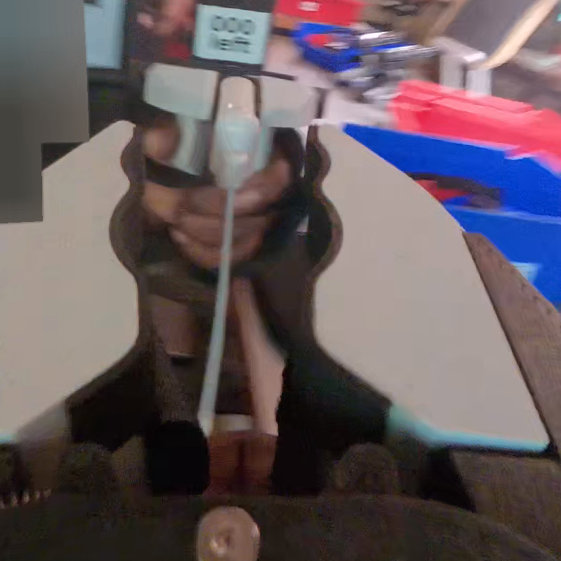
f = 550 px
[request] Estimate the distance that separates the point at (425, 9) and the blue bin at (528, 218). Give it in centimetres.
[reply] As the crow flies, the point at (425, 9) to the blue bin at (528, 218) is 452.6 centimetres.
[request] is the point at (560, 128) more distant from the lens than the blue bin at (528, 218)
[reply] yes
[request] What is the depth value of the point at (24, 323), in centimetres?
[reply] Looking through the camera, the point at (24, 323) is about 7.5 centimetres away.
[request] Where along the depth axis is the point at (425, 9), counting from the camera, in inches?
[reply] The camera is separated from the point at (425, 9) by 171.6 inches.
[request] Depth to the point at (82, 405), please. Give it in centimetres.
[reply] The estimated depth of the point at (82, 405) from the camera is 6.9 centimetres.
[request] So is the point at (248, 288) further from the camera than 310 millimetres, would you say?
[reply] yes
